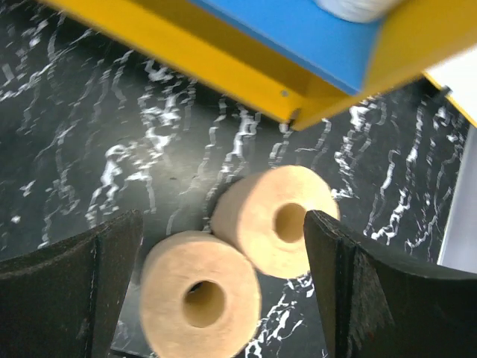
In the left-right direction, how far is the fat tan roll near <201, 303> from the fingers? Use a full sentence.
Answer:
The lateral offset of the fat tan roll near <201, 303> from the gripper fingertips is 1.1 inches left.
How far must I push the gripper forward so the fingertips line up with the fat tan roll near <201, 303>? Use a full sentence.
Answer:
The gripper's remaining advance to be level with the fat tan roll near <201, 303> is 0.4 inches.
